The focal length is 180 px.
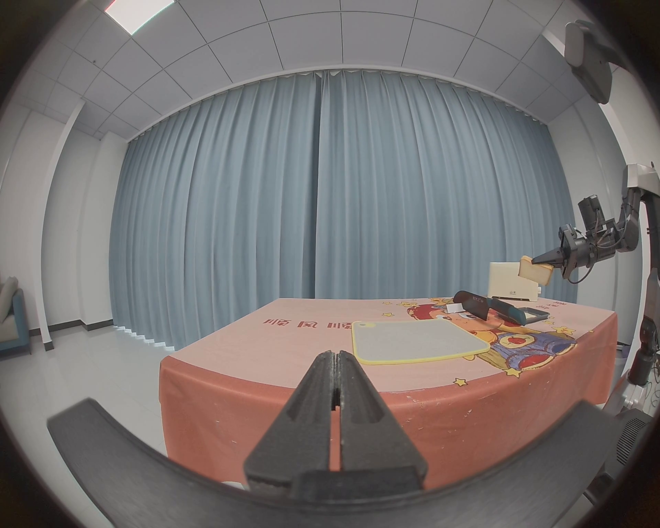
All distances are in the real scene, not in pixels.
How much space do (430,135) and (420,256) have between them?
1.05 m

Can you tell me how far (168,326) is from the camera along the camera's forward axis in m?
1.32

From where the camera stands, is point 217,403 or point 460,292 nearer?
point 217,403

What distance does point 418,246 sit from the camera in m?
1.20

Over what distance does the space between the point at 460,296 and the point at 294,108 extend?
1.88 metres

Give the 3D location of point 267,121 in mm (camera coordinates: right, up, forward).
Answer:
(-553, 1273, 1312)

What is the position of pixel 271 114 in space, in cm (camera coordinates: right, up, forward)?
(-53.8, 136.4, 132.3)

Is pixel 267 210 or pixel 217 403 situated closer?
pixel 217 403

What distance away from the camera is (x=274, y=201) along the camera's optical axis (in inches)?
50.71

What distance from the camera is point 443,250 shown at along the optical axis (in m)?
1.20

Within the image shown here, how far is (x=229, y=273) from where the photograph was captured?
129.0cm

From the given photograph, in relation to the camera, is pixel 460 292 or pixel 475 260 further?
pixel 475 260

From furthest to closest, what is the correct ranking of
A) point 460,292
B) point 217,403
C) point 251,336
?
1. point 460,292
2. point 251,336
3. point 217,403

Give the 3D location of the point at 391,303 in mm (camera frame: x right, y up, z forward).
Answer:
(239, -158, 668)

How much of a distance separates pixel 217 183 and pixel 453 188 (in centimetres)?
195.3

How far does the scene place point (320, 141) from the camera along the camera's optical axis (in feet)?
4.11

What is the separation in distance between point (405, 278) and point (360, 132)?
121.0cm

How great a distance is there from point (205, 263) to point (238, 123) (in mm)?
1384

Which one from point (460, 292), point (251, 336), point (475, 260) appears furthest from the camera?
point (475, 260)

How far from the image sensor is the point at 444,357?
24.1 centimetres

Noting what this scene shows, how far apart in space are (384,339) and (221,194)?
1.61 metres

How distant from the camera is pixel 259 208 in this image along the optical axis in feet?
4.25

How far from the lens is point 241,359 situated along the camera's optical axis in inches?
9.92
